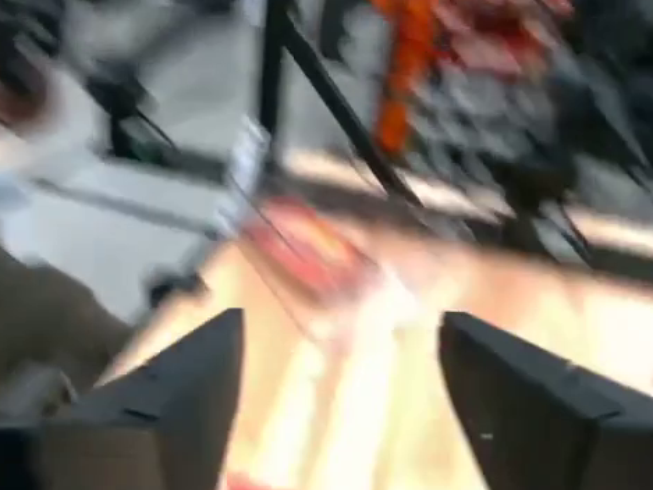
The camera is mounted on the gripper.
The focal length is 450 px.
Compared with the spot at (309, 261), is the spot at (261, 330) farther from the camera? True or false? false
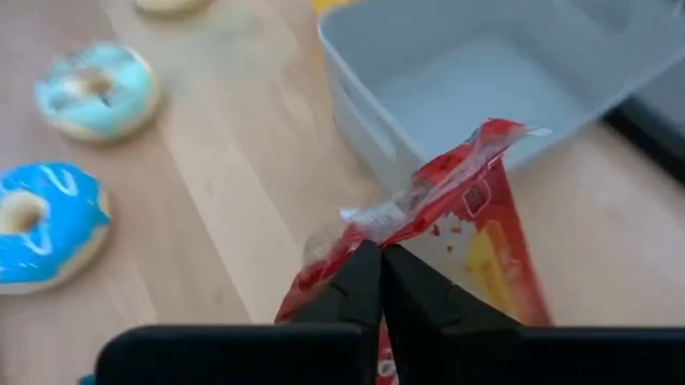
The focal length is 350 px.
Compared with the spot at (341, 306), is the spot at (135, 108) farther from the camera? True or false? true
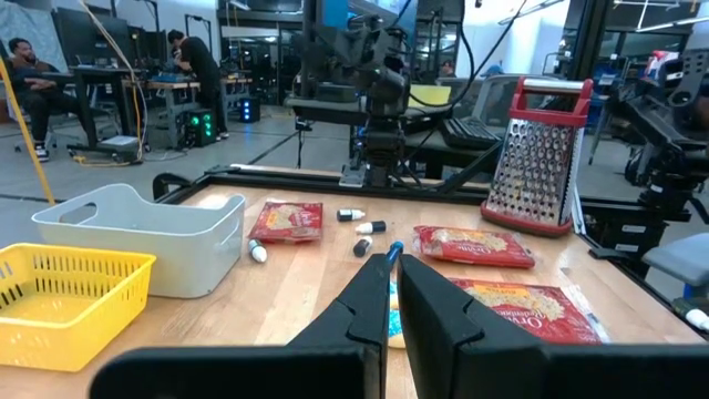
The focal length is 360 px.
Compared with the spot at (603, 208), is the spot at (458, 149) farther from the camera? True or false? true
